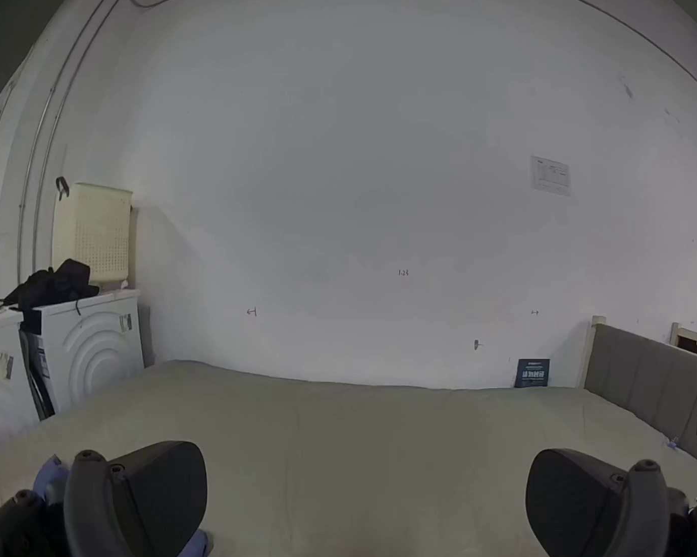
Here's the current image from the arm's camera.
Let me know the depth of the spot at pixel <483, 414>. Measure in centimeters.
81.2 centimeters
What's the z-distance of the spot at pixel <399, 162> from the camera (centimeters)?
111.6 centimeters
Say the depth of the spot at pixel <265, 263>. Measure in centimeters.
118.5 centimeters
What's the camera depth reading for the spot at pixel <261, 383> (centimeters)?
103.6 centimeters
i need the depth for the spot at pixel <464, 448>
Measure in centimeters.
62.5 centimeters
what depth is the spot at pixel <150, 237> at
Measure in centimeters.
125.4 centimeters
How far is the spot at pixel <461, 507> to the spot at pixel <265, 263> (centimeters)?
109.2 centimeters
